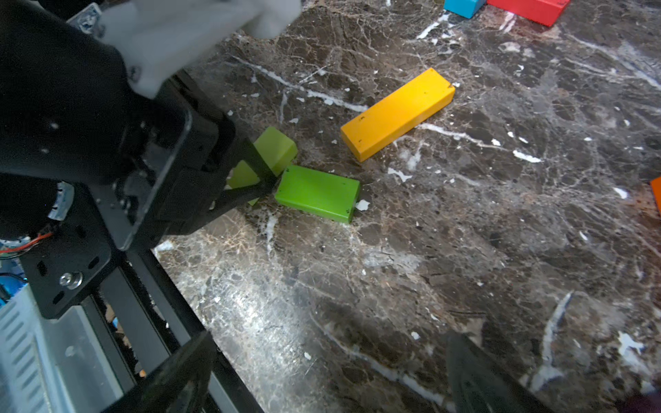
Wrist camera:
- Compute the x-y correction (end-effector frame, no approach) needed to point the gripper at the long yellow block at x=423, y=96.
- Right: 75 mm, up: 82 mm.
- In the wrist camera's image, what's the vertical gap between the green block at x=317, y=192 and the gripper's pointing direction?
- Up: 22 mm.
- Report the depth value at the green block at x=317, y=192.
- 174 mm.
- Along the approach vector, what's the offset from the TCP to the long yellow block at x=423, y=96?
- 141 mm.
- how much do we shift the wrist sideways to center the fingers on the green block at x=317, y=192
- Left: 8 mm.
